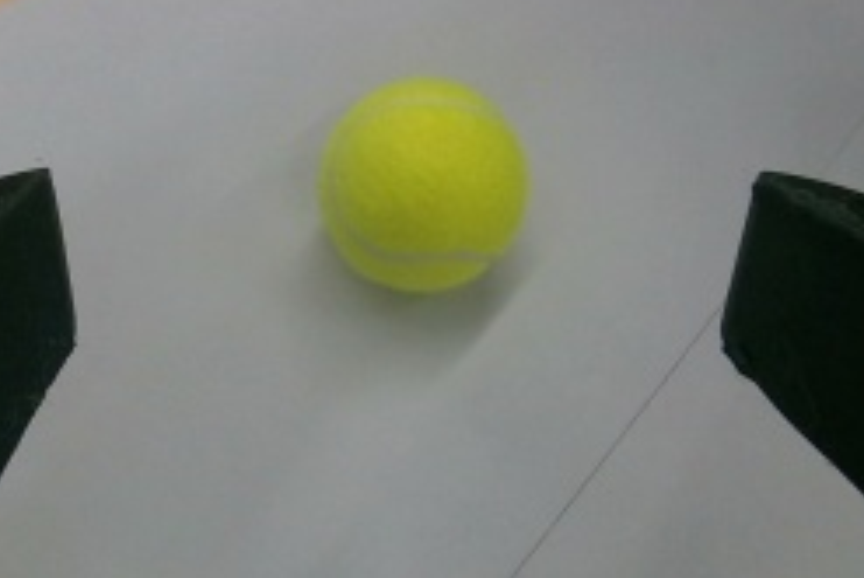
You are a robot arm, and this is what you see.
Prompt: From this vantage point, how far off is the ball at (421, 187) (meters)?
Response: 0.215 m

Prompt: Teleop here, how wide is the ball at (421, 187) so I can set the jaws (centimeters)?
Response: 6.2 cm

